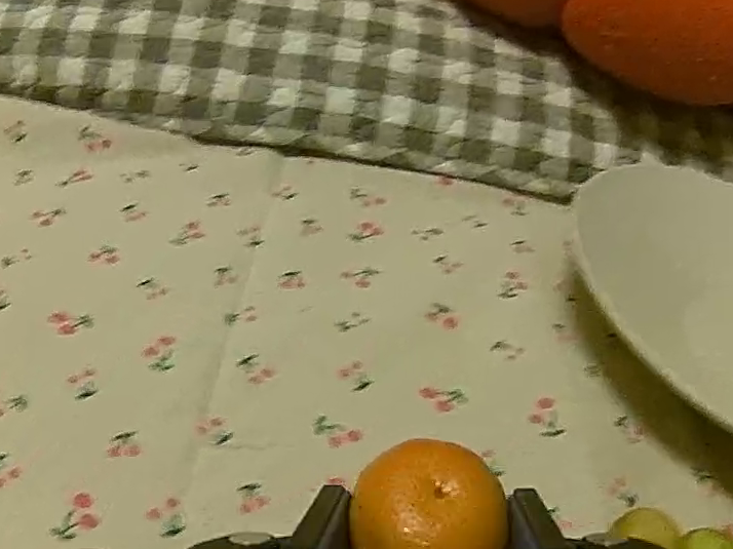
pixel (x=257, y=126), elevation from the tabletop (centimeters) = 1.6
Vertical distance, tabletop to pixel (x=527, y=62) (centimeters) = 5.6
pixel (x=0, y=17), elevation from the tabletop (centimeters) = 5.0
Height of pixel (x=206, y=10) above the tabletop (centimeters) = 5.9
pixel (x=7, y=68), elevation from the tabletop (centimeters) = 2.8
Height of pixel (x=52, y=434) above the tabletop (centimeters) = 0.0
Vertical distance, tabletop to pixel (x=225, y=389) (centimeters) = 0.0
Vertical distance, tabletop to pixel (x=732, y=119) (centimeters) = 5.0
